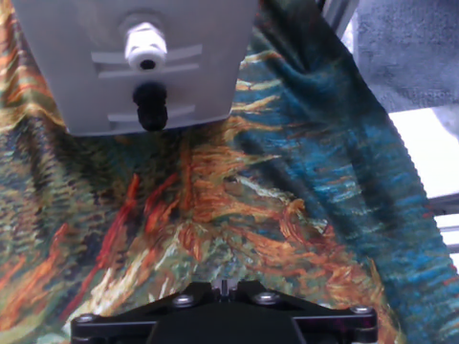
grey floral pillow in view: No
